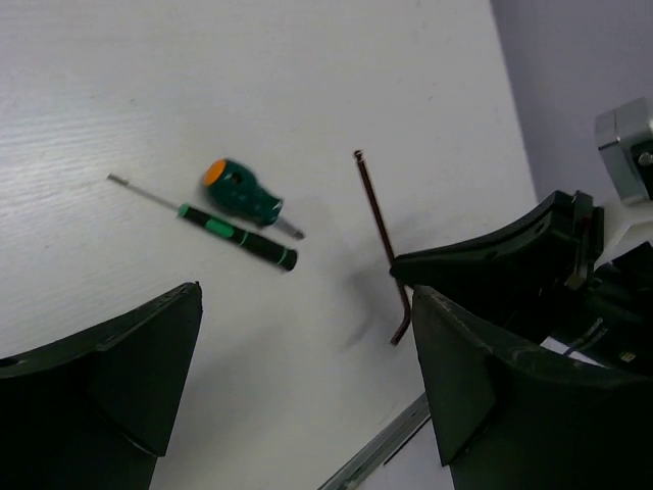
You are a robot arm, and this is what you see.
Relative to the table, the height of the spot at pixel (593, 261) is 0.207m.
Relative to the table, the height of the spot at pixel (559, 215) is 0.191m.
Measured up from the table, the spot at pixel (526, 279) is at 0.173m.
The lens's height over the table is 0.289m.
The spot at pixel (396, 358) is 0.000m above the table.
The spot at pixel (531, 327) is 0.170m above the table.
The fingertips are 0.164m off the table.
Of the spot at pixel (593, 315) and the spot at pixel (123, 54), the spot at pixel (123, 54) is lower.
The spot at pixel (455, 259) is 0.129m above the table.
